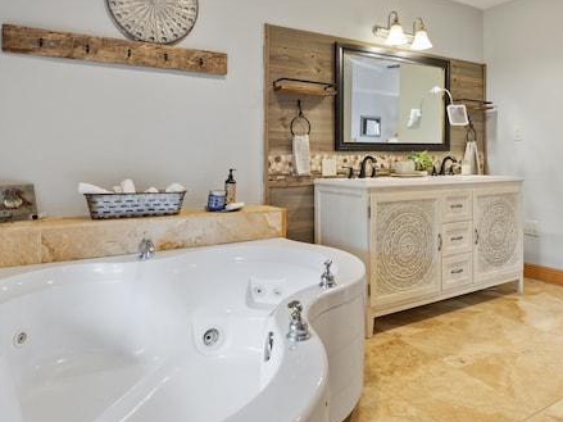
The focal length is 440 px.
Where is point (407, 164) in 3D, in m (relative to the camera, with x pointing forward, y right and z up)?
(3.10, 0.90, 0.33)

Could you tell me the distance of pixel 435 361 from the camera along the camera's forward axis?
2.10 m

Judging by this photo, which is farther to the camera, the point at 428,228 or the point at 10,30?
the point at 428,228

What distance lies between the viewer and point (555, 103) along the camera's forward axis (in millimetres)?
3237

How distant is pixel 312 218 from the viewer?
2.93 meters

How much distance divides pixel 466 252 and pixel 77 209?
230 centimetres

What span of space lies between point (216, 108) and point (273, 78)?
17.0 inches

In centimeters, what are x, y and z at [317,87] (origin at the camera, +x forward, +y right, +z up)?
(282, 23, 79)

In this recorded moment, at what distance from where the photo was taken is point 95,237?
2.04 m

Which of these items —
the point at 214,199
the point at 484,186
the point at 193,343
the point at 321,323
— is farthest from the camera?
the point at 484,186

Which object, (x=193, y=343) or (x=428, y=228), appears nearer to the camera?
(x=193, y=343)

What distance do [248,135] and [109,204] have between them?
94 centimetres

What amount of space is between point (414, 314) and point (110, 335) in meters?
1.83

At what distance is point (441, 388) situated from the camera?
72.6 inches

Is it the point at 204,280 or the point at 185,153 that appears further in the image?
the point at 185,153

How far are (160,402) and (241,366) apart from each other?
1.14 feet

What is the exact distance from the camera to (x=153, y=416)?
1601 millimetres

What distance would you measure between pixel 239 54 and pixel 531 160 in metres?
2.46

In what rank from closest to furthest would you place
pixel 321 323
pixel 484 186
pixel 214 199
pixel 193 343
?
pixel 321 323 < pixel 193 343 < pixel 214 199 < pixel 484 186

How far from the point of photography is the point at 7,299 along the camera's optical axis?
163 cm

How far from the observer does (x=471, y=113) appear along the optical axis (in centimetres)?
371

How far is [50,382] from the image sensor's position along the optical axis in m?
1.58

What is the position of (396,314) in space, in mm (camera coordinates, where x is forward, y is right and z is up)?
(2820, 750, -672)
